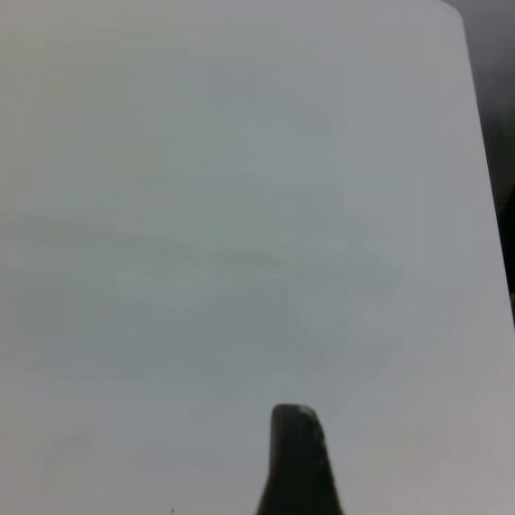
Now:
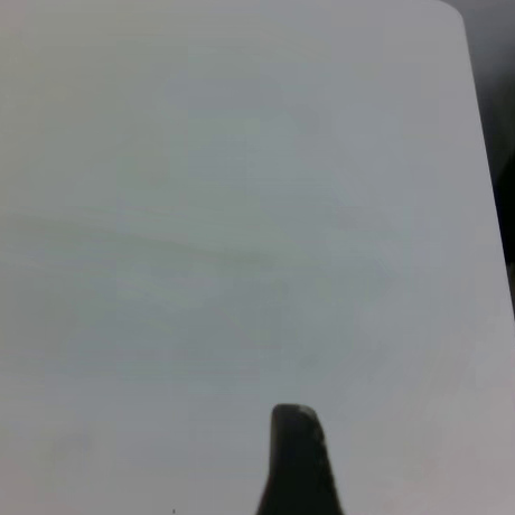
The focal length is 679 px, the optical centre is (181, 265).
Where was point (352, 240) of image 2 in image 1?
[351, 240]
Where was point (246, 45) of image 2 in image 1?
[246, 45]
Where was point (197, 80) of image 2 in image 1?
[196, 80]
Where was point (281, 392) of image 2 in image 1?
[280, 392]
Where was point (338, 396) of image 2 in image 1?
[338, 397]
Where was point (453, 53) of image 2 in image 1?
[453, 53]
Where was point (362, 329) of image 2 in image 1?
[361, 330]
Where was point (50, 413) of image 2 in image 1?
[49, 414]
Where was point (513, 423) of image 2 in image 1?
[512, 424]
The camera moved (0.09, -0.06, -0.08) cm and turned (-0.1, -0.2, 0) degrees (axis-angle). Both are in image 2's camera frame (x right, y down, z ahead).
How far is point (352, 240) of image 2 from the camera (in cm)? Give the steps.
In image 1: (351, 240)
Lens distortion: small
Without the rotation = (351, 240) rotated by (0.1, 0.2, 0) degrees = (354, 239)
Shift in x = 354 - 352 = 2 px, too small to triangulate
Estimated depth ≈ 52.1 cm
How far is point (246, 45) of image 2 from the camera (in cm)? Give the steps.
In image 1: (246, 45)
Lens distortion: small
Without the rotation = (246, 45) rotated by (0.1, 0.2, 0) degrees = (248, 44)
Shift in x = 248 - 246 = 2 px, too small to triangulate
Estimated depth ≈ 61.9 cm
